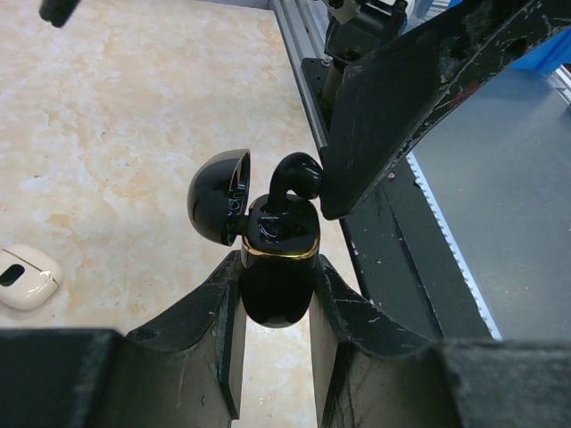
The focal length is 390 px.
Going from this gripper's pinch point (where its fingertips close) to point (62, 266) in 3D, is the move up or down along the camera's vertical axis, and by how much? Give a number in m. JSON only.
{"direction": "down", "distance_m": 0.025}

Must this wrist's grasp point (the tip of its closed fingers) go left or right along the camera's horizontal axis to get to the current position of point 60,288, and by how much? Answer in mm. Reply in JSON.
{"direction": "left", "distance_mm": 182}

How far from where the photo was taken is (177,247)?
35.9 cm

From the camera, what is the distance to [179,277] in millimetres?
343

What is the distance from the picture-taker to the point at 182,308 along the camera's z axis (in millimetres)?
91

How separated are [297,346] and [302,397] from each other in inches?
1.60

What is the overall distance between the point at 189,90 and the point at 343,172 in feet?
1.344

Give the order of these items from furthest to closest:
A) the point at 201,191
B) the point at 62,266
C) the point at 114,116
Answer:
the point at 114,116 > the point at 62,266 > the point at 201,191

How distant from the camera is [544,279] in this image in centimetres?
44.1

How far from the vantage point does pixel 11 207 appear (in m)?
0.341

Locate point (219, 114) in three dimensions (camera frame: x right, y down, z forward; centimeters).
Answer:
(-8.3, -12.3, 47.7)

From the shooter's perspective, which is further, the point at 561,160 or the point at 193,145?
the point at 561,160

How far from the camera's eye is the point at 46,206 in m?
0.350

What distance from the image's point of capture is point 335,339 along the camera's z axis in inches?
2.84

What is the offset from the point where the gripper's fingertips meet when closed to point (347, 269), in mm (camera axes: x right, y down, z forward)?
(66, 37, 241)

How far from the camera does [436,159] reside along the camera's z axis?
0.520 meters

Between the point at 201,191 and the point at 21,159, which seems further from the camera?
the point at 21,159

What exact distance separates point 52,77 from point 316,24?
0.421 metres

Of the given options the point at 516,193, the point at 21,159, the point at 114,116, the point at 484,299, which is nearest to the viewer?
the point at 21,159

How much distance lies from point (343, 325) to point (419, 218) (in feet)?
1.299

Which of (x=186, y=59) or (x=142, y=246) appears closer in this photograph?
(x=142, y=246)

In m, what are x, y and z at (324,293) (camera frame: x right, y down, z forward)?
(0.010, 0.021, 0.101)

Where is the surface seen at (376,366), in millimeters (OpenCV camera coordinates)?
(10, 17, 43)

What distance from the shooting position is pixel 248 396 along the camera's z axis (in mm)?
299

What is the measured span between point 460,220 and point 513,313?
117mm

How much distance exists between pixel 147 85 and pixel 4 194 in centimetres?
21.3

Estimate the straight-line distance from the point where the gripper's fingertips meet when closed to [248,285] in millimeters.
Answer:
40
